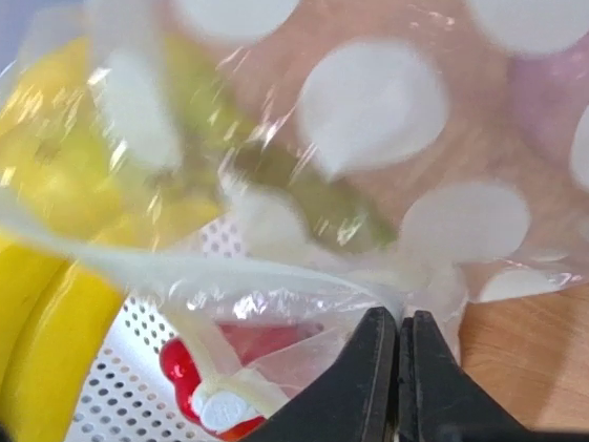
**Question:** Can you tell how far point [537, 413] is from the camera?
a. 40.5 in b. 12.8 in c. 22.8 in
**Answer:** b

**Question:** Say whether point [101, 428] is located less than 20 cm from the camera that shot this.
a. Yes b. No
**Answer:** b

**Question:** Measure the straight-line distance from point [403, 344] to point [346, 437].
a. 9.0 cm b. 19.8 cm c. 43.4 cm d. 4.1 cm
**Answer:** d

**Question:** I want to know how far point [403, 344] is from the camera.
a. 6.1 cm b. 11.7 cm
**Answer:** b

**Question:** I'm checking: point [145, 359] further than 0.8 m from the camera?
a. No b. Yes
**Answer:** a

